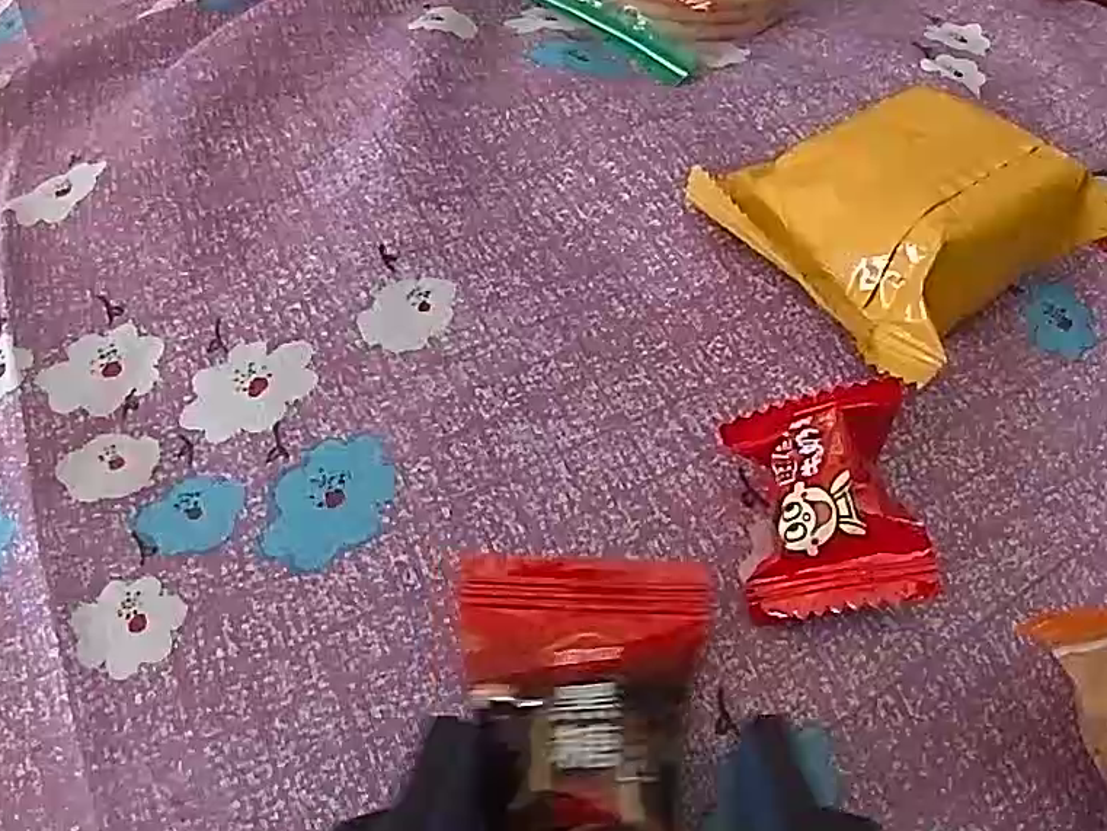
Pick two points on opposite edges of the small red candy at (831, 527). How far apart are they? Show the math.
Actual size: about 3.5 cm
Edge pixels: (806, 396), (847, 609)
Apparent size = sqrt((847 - 806)^2 + (609 - 396)^2) = 217 px
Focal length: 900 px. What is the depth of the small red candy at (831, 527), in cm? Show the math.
Depth = focal length * actual size / apparent size = 900 * 3.5 / 217 = 14.5 cm
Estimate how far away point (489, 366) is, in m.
0.164
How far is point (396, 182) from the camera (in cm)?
18.4
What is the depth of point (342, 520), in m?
0.146
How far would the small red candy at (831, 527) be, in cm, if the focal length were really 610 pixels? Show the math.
Depth = focal length * actual size / apparent size = 610 * 3.5 / 217 = 9.8 cm
